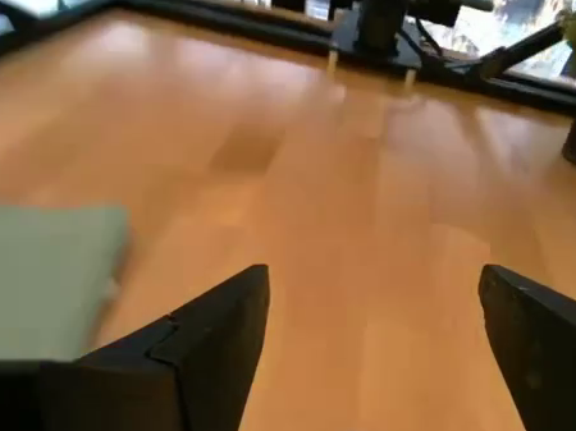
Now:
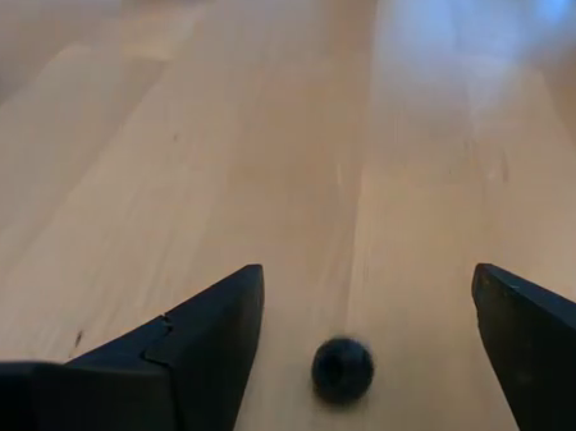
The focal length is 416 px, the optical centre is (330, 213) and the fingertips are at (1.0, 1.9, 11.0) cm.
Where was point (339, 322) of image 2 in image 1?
[351, 425]
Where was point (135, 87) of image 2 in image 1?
[222, 250]
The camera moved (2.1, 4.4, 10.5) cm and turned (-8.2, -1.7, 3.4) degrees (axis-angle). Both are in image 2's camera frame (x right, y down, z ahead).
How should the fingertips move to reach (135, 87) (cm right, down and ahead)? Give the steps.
Match in image 1: (222, 250)
Lens distortion: small
Corrected for the turn = (222, 250) rotated by (8.2, 1.7, -3.4) degrees = (236, 196)
Parallax in y = 196 - 87 = 109 px
Pixels from centre = 196 - 213 = -17 px
Depth = (focal length * move down - pixels from centre * move ahead) / parallax = (416 * 4.4 - (-17) * 10.5) / 109 = (1830.4 - (-178.5)) / 109 = 2008.9 / 109 = 18.4 cm
Right of the camera = (x - centre x) * depth / focal length = (135 - 330) * 18.4 / 416 = -8.6 cm
Down from the camera = (y - centre y) * depth / focal length = (87 - 213) * 18.4 / 416 = -5.6 cm
From the fingertips = (right, down, depth) - fingertips = (-8.6, -5.6, 18.4) - (1.0, 1.9, 11.0) = (-9.6, -7.5, 7.4) cm
Is that point where the fingertips would close? no
